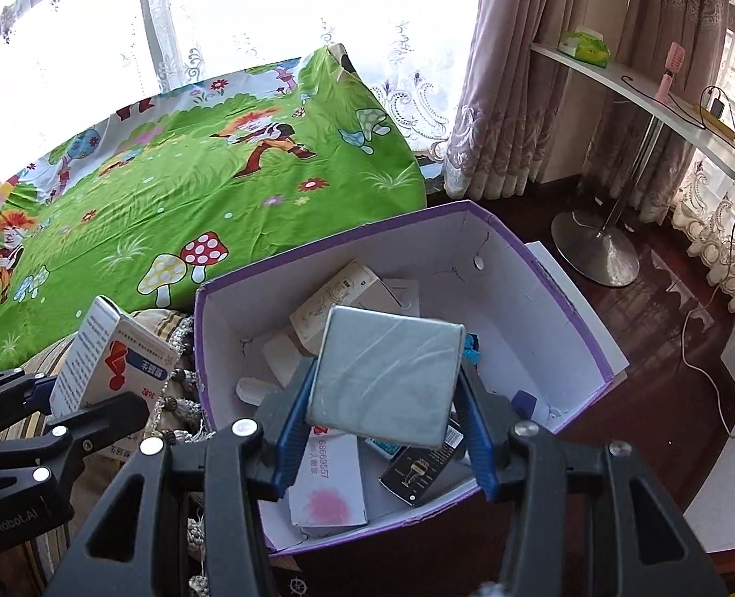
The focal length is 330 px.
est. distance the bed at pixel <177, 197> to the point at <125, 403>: 37.0 centimetres
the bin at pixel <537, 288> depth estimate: 29.3 centimetres
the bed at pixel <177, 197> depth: 39.1 centimetres
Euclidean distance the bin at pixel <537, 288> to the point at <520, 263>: 3.1 centimetres
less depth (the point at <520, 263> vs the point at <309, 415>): The point at <309, 415>
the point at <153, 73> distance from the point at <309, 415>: 96.1 centimetres
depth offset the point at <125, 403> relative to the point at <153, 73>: -46.8 centimetres
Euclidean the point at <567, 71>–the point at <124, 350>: 129.7 centimetres
